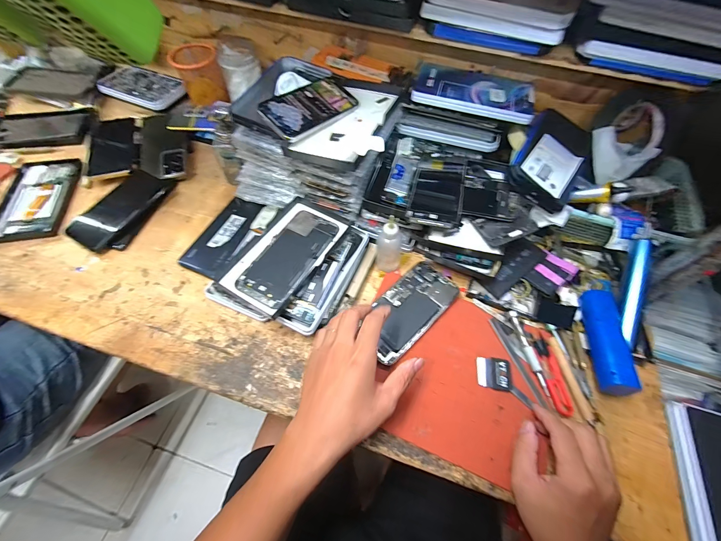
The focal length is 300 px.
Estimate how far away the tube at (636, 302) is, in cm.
40.6
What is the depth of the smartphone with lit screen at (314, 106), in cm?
44.4
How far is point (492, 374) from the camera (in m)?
0.389
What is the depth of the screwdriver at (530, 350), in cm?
40.3
